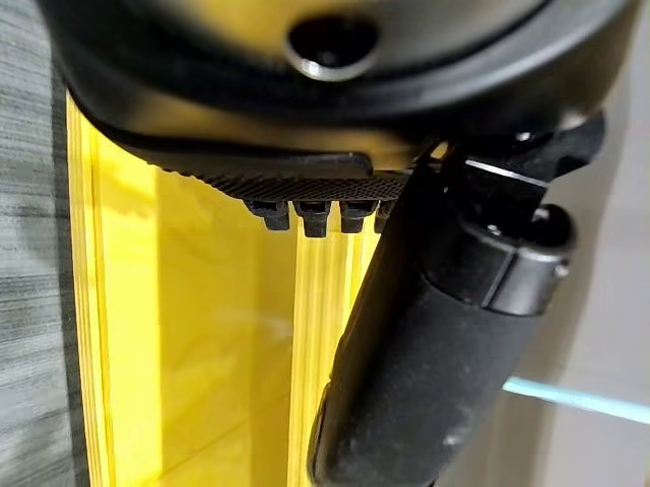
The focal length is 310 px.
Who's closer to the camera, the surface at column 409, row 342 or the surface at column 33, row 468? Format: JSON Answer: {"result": "surface at column 409, row 342"}
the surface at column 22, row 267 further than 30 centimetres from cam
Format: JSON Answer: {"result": true}
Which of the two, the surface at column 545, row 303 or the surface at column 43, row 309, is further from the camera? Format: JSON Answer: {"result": "surface at column 43, row 309"}
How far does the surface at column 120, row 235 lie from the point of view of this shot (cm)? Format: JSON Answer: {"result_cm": 43.0}
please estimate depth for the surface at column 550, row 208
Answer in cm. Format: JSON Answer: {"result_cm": 6.5}
